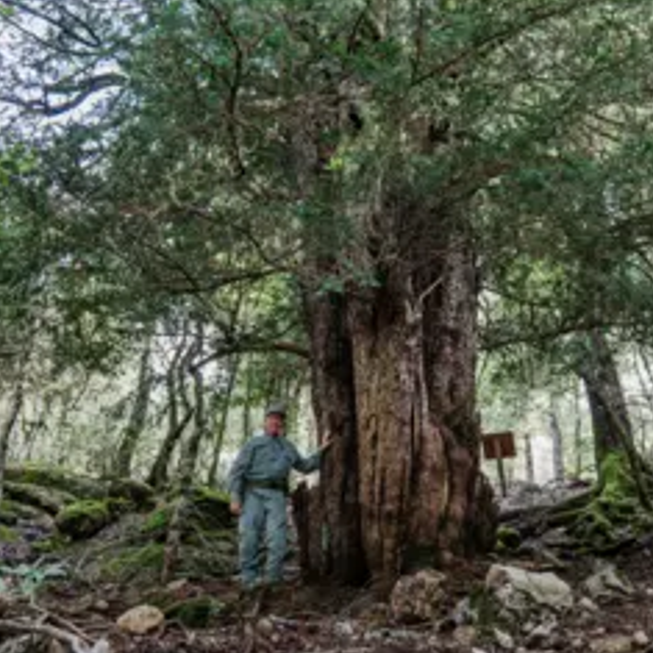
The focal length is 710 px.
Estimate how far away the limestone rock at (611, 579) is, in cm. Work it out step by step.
Opposite edges: (583, 587), (632, 587)
Actual size: about 34.9 cm
Apparent size = 632 - 583 = 49 px
Distance = focal length * actual size / apparent size = 710 * 34.9 / 49 = 505.7 cm
